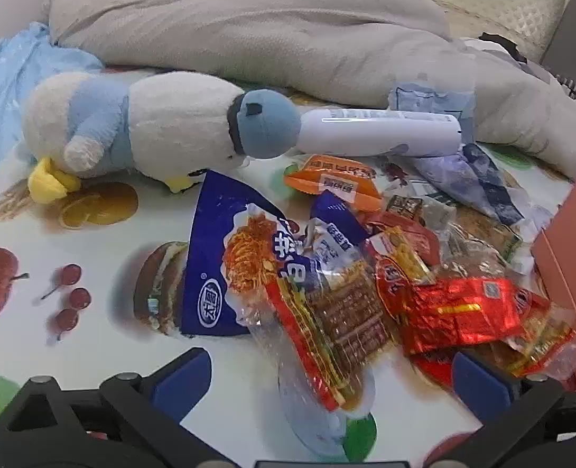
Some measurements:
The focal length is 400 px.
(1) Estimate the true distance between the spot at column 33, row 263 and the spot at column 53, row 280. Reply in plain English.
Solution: The distance from the spot at column 33, row 263 to the spot at column 53, row 280 is 3 centimetres.
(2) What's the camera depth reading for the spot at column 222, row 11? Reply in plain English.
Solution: The camera depth at the spot at column 222, row 11 is 56 centimetres.
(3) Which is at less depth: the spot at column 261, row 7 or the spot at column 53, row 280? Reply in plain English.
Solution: For the spot at column 261, row 7 versus the spot at column 53, row 280, closer to the camera is the spot at column 53, row 280.
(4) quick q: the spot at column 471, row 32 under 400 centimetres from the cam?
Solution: yes
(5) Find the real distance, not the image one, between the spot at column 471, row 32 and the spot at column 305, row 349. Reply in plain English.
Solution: The distance separating the spot at column 471, row 32 and the spot at column 305, row 349 is roughly 177 centimetres.
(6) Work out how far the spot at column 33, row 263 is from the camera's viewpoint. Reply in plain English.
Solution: Measured from the camera, the spot at column 33, row 263 is 28 centimetres away.
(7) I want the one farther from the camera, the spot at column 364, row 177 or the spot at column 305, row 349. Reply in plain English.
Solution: Between the spot at column 364, row 177 and the spot at column 305, row 349, the object deeper in the scene is the spot at column 364, row 177.
